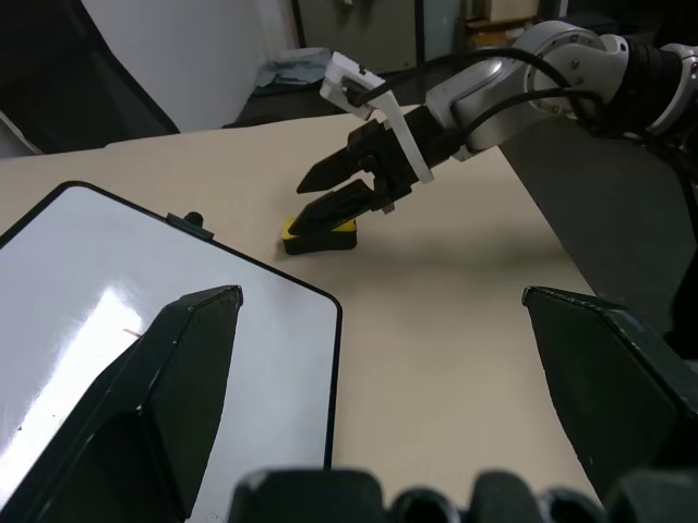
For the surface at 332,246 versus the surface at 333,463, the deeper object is the surface at 332,246.
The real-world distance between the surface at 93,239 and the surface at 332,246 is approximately 0.198 meters.
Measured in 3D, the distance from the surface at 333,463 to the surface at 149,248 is 0.173 meters.
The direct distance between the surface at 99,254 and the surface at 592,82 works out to 0.331 meters.
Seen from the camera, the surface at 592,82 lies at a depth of 0.284 meters.
